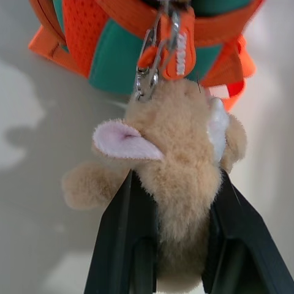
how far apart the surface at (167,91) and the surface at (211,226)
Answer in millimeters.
Measured point to point, the surface at (167,91) and the surface at (211,226) are 47 mm apart.
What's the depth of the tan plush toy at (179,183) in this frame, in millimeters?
The tan plush toy at (179,183) lies at roughly 64 mm from the camera.
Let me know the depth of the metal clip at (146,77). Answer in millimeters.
Seen from the camera, the metal clip at (146,77) lies at a depth of 86 mm.
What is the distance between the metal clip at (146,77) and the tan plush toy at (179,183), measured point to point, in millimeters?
The estimated distance from the tan plush toy at (179,183) to the metal clip at (146,77) is 41 mm.
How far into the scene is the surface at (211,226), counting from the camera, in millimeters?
The estimated depth of the surface at (211,226) from the camera is 63 mm.
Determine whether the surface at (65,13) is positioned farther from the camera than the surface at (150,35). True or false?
true
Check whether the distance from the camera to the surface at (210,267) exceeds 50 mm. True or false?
true
